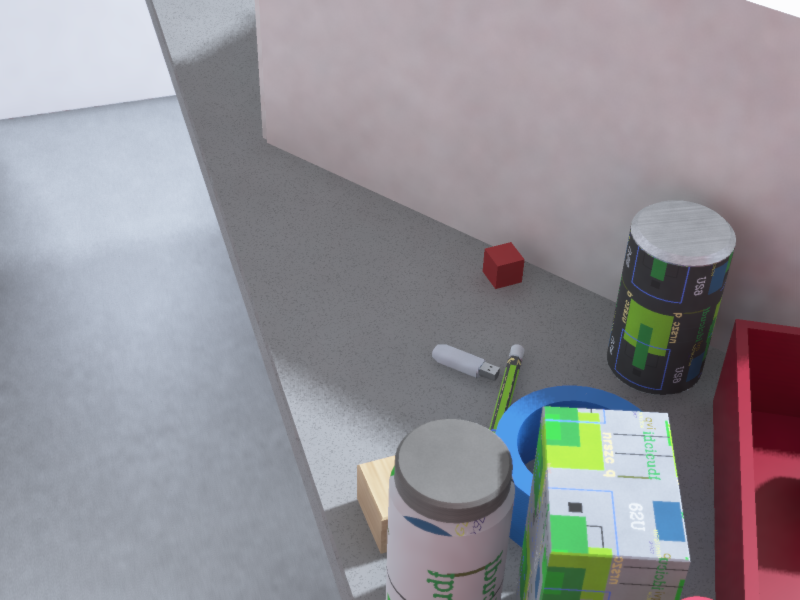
The jar at 449,513 is at a depth of 23 inches.
Looking at the spot at 774,253 and the box at 603,509, the one further back is the spot at 774,253.
As the crow flies, the can at 669,296 to the block at 503,265 is 6 inches.
Measured point to point, the box at 603,509 and the jar at 449,513 are 3 inches apart.
The range from the camera to the can at 669,296 is 30 inches.
Straight-line distance, the spot at 508,87 to the spot at 250,48: 15 inches.
Between the spot at 485,65 and the spot at 250,48, the one lying at greater depth is the spot at 250,48.
